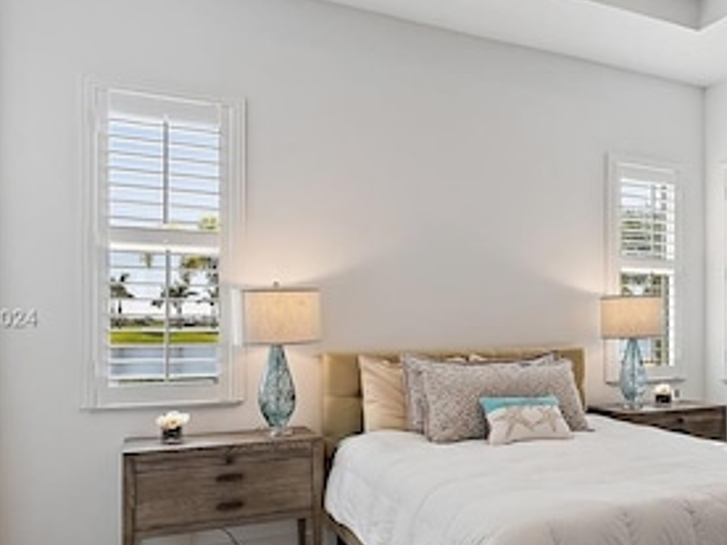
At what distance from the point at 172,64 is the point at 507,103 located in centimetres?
183

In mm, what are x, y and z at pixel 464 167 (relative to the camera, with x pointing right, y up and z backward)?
(619, 614, -4419)

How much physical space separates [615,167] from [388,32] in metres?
1.66

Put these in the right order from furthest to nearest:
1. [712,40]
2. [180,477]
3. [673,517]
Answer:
[712,40] → [180,477] → [673,517]

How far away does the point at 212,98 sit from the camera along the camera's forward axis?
4.00 metres

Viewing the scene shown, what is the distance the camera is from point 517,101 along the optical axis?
4563 millimetres

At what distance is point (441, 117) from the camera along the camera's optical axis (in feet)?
14.4

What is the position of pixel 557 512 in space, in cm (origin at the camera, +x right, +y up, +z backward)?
(57, -71, -211)

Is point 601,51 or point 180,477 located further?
point 601,51

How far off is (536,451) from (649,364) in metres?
2.10

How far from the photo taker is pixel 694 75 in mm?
4828

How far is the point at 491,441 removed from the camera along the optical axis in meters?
3.36

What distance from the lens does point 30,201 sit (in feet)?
12.4

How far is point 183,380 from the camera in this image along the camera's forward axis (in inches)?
153

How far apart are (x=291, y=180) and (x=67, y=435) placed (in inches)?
62.1

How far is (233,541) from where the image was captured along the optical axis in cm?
386

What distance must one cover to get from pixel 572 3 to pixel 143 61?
214cm

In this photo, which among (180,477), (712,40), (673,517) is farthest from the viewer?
(712,40)

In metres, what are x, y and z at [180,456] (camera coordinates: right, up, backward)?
(-0.73, -0.79, -3.41)

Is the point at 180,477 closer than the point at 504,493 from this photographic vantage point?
No

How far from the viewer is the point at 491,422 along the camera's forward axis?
343 centimetres

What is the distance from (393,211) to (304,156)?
1.79 feet

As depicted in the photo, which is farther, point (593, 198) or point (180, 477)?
point (593, 198)
